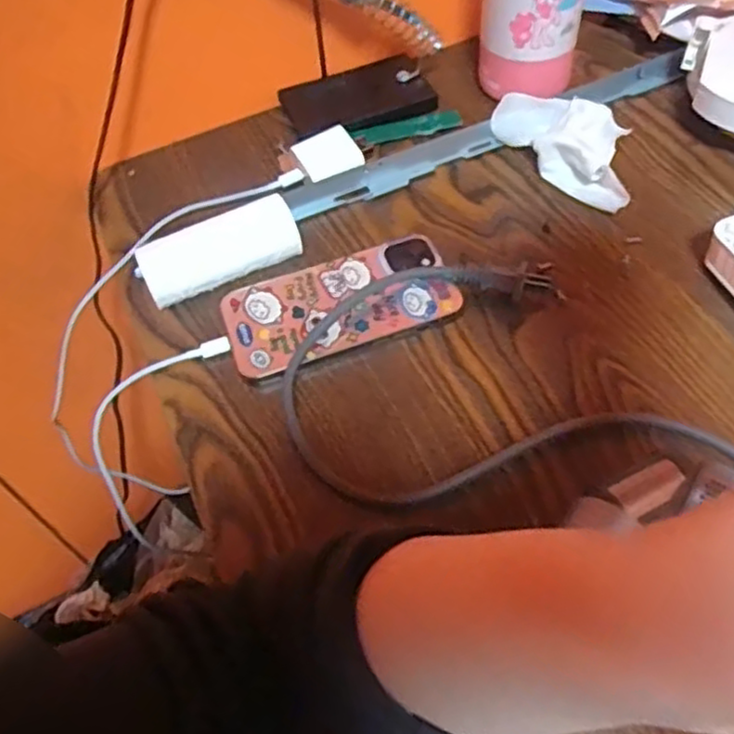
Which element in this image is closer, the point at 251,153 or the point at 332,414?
the point at 332,414

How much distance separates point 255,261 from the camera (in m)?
0.48

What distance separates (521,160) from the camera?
52.6cm

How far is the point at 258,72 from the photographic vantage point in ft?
1.83

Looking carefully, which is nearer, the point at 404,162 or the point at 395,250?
the point at 395,250

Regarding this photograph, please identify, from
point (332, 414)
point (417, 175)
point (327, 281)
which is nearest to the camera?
point (332, 414)

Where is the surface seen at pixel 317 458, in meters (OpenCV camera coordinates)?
(-0.027, 0.049, 0.396)

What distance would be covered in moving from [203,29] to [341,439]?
0.33m

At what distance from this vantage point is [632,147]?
0.52m

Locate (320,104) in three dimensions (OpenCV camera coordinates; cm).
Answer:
(-3.8, -21.6, 57.1)

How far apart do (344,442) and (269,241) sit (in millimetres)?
154

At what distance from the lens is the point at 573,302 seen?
0.45 metres

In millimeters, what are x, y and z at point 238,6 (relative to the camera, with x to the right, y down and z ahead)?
(-95, -268, 510)

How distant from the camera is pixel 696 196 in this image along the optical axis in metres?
0.48

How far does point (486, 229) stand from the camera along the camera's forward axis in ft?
1.61

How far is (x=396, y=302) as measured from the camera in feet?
1.47

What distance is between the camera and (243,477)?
0.40 meters

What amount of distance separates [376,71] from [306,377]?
0.965 feet

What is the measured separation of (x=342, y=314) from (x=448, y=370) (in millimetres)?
74

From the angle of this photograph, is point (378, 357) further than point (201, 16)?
No

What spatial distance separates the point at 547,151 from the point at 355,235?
147mm

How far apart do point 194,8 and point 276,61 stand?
82 millimetres

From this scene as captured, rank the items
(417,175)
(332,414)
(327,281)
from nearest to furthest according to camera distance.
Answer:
(332,414) < (327,281) < (417,175)
